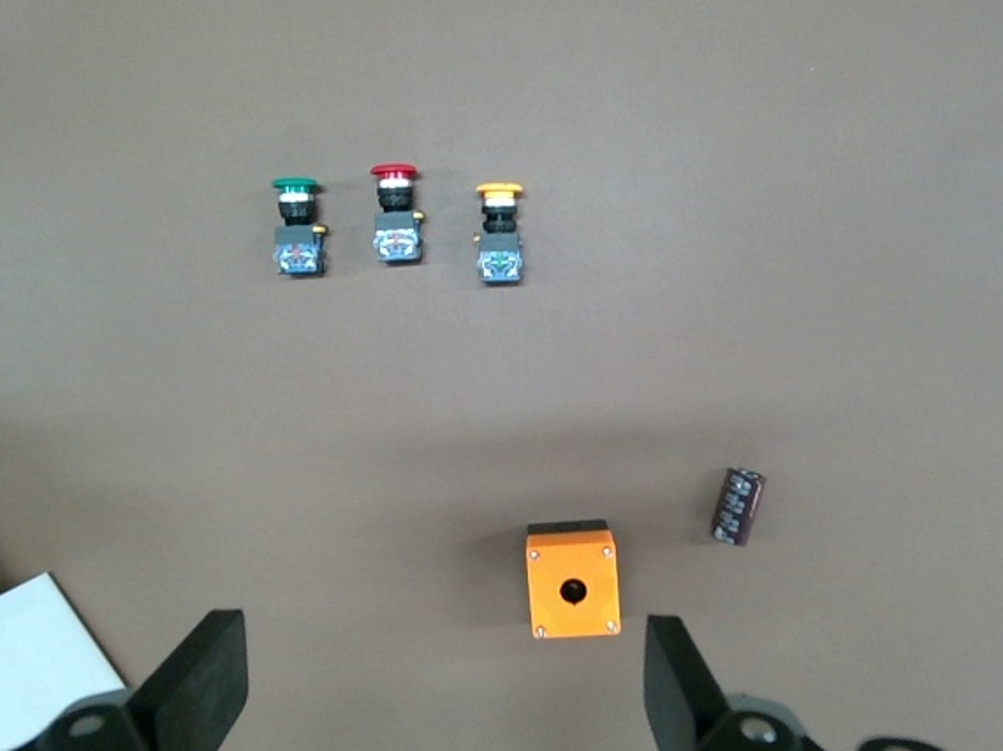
Ignore everything else; how wide is the orange box in inches?
Answer: 2.8
What's the distance from my viewpoint to the orange box in inches?
Answer: 21.7
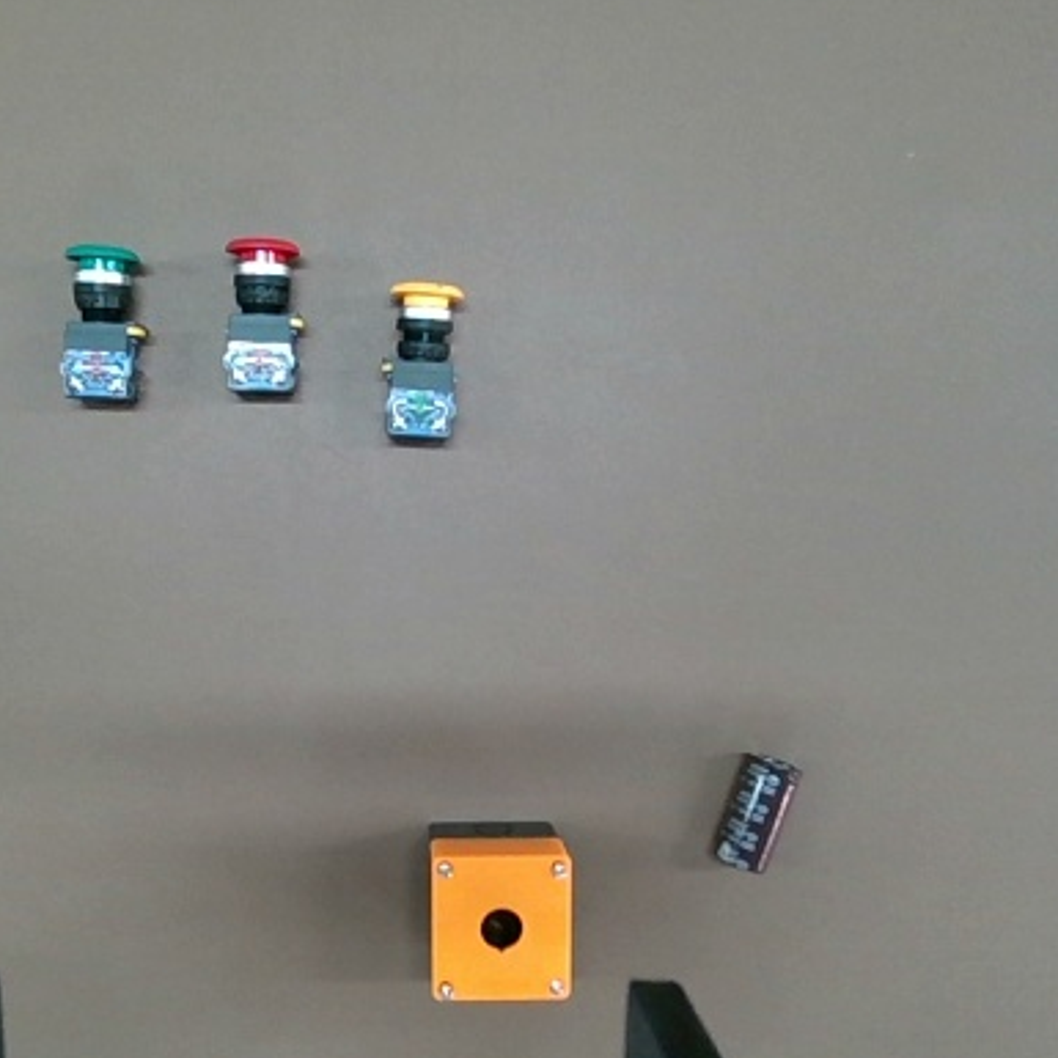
What's the distance from my viewpoint to the orange box in inches?
Answer: 21.6
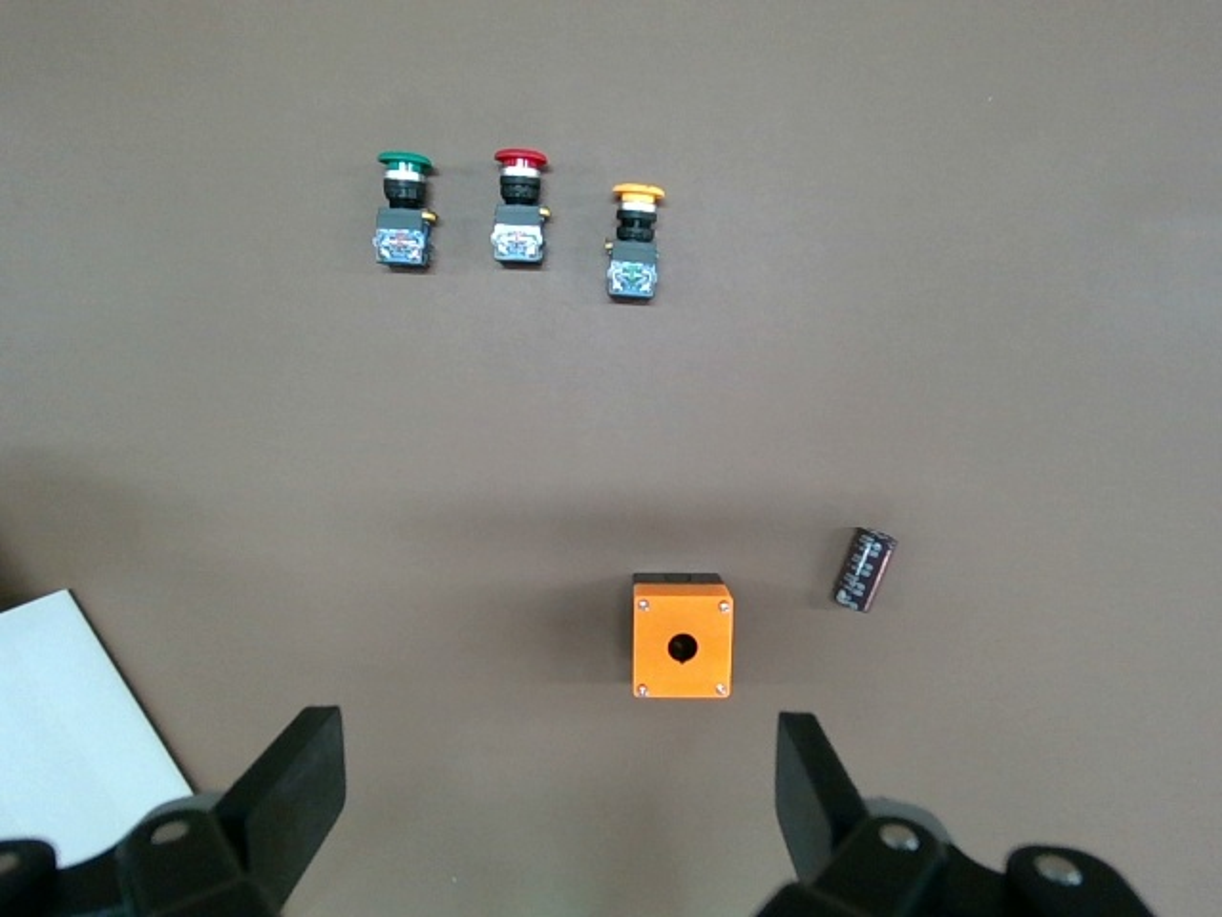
What's the distance from my viewpoint to the orange box in inches?
Answer: 21.2
